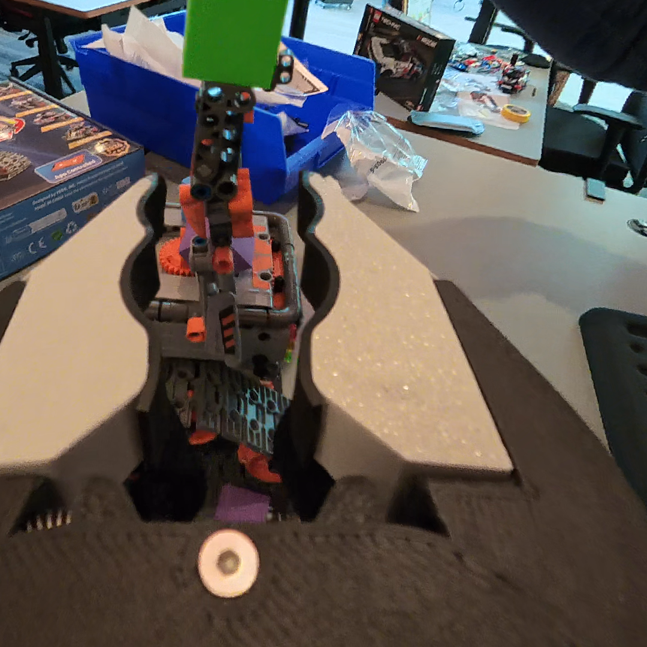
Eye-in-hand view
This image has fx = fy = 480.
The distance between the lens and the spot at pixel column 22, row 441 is 62 millimetres.
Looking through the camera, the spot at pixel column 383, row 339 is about 85 millimetres away.
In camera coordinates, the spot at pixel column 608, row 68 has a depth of 361 millimetres.
